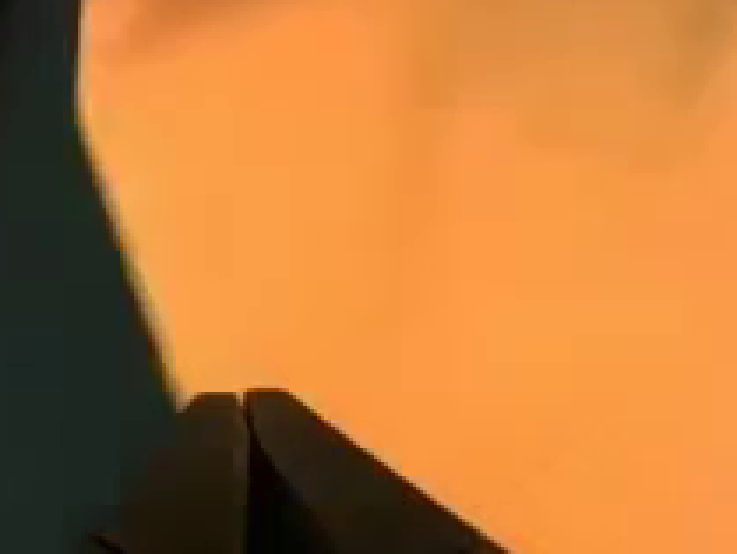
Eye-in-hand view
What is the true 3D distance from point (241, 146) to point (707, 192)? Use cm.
7.6

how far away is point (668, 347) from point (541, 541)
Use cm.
3.4

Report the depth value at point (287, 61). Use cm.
20.7

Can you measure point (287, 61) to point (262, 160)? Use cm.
1.9

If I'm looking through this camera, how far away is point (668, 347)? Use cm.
18.2

